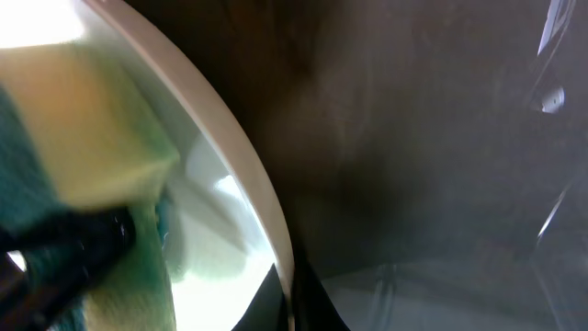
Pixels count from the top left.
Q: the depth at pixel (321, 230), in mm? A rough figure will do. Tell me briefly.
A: Along the camera's viewing axis, pixel (321, 230) is 93 millimeters out.
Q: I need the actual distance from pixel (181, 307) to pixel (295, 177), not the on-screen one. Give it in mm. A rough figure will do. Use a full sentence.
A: The actual distance between pixel (181, 307) and pixel (295, 177) is close to 90 millimeters.
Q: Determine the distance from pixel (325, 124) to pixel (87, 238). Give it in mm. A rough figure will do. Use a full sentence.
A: The vector from pixel (325, 124) to pixel (87, 238) has a length of 72 millimeters.
